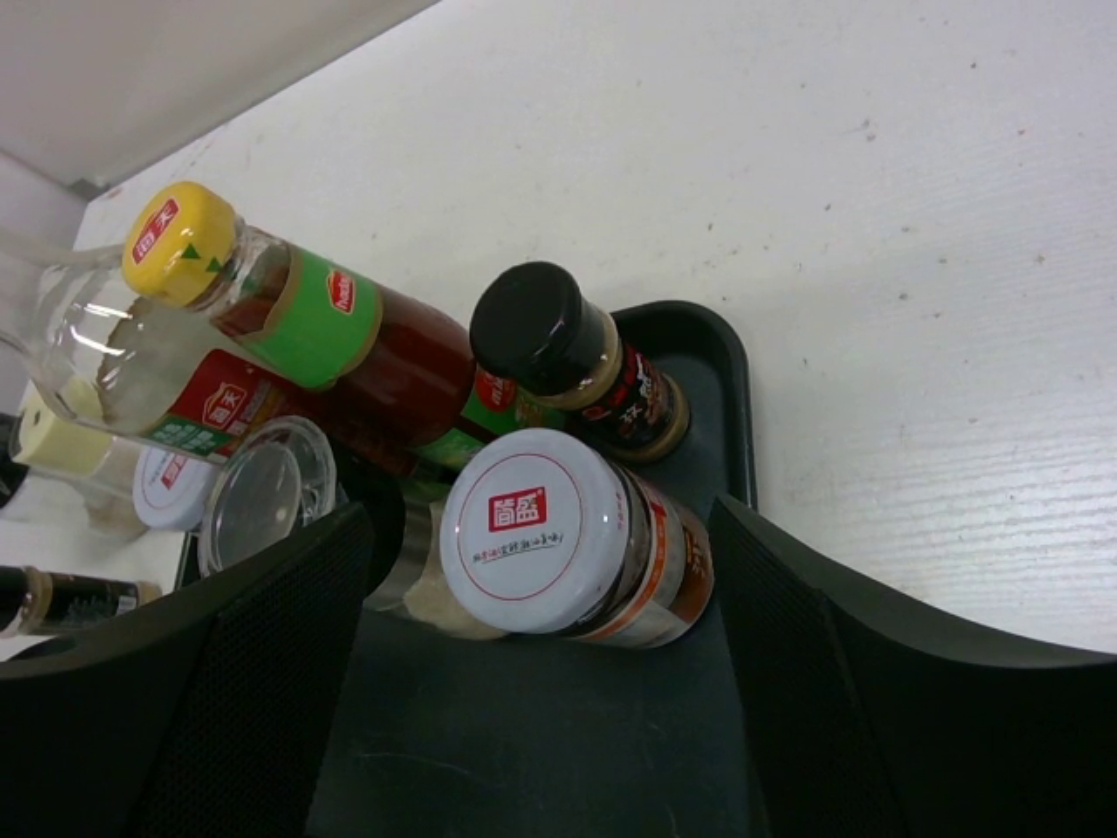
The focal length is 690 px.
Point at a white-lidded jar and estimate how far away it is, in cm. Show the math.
Position in the image: (561, 542)
Edges: (566, 636), (591, 450)
Size in pixels = √((591 − 566)² + (636 − 450)²) = 188 px
Physical size ≈ 5.5 cm
Distance from the camera = focal length × physical size / size in pixels = 690 × 5.5 / 188 = 20.2 cm
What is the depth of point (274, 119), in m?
0.581
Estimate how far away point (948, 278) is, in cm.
26.0
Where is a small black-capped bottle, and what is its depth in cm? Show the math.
Position in the image: (536, 336)
Edges: (544, 404), (617, 332)
Size in pixels = √((617 − 544)² + (404 − 332)²) = 103 px
Physical size ≈ 3.5 cm
Distance from the camera = focal length × physical size / size in pixels = 690 × 3.5 / 103 = 23.4 cm
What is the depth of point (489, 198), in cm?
40.7
